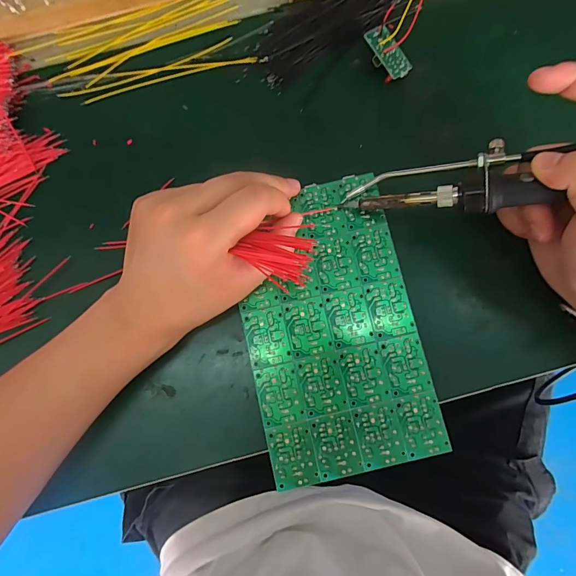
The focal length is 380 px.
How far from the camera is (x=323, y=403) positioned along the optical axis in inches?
8.82

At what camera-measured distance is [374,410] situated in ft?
0.73

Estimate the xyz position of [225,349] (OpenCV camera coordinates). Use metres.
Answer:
(-0.040, 0.040, 0.244)

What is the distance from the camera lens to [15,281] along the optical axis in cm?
24.9

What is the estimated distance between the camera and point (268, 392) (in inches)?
8.88

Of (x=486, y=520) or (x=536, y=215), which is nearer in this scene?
(x=536, y=215)

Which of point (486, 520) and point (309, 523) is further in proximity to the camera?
point (486, 520)

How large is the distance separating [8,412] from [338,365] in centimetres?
18.1

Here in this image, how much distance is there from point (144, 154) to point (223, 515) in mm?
344

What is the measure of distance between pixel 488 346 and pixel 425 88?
18.5 centimetres

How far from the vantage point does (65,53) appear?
27.9cm

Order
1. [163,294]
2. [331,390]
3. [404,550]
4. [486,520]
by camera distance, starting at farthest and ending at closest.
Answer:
[486,520] > [404,550] > [331,390] > [163,294]

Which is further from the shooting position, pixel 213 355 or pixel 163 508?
pixel 163 508

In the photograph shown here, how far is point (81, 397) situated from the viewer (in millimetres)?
204

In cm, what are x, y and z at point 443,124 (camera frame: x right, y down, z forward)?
(11.0, -11.5, 26.7)

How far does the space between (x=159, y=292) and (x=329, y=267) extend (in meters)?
0.10

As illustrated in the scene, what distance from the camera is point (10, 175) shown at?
261mm

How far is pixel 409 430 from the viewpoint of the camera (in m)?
0.22

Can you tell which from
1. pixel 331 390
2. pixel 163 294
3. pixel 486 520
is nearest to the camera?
pixel 163 294

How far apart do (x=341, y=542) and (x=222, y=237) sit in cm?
29.8

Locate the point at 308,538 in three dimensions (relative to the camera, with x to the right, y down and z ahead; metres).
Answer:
(0.018, 0.225, 0.340)

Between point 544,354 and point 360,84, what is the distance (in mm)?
221

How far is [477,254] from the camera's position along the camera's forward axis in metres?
0.24
